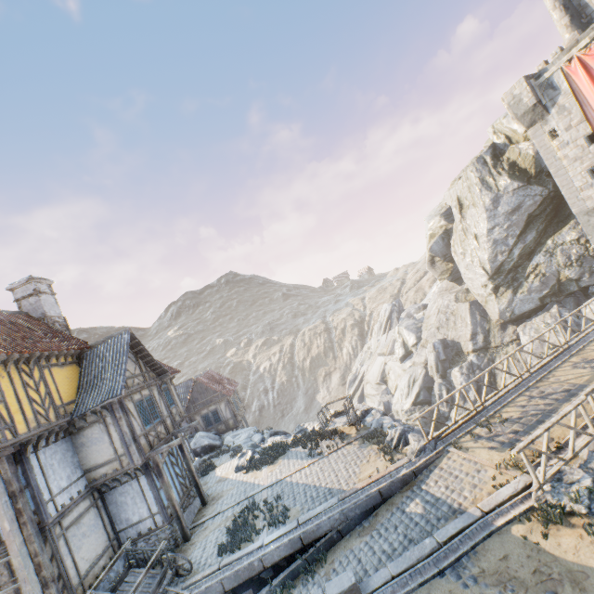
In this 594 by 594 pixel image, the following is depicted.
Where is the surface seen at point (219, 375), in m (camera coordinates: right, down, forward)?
(-9.03, 9.14, 34.62)

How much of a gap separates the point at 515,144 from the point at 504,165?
1585mm

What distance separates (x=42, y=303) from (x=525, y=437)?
872 inches

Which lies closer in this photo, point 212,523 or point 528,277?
point 212,523

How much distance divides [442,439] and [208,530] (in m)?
10.8

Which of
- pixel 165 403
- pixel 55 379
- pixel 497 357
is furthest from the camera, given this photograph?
pixel 497 357

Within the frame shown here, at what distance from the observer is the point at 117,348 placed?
573 inches

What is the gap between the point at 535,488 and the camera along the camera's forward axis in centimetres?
742

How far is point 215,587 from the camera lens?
31.9 feet

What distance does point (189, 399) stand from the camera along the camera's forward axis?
2834cm

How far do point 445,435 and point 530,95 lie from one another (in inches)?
856

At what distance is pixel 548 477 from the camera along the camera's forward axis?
7555 millimetres

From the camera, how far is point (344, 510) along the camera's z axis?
10.4 metres

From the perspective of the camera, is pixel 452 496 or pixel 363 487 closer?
pixel 452 496

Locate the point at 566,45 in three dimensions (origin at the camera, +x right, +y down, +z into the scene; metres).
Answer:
(15.49, -14.48, 17.06)

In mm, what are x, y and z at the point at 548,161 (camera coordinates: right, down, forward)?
(16823, -9078, 19828)

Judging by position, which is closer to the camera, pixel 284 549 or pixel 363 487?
pixel 284 549

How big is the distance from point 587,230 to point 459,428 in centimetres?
1762

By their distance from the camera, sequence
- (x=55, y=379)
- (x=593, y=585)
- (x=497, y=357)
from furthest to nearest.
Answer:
(x=497, y=357)
(x=55, y=379)
(x=593, y=585)

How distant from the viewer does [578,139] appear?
18141 millimetres

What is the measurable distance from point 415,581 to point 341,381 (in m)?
45.3

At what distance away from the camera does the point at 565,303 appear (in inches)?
909

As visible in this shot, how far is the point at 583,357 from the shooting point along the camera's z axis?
12.8 m
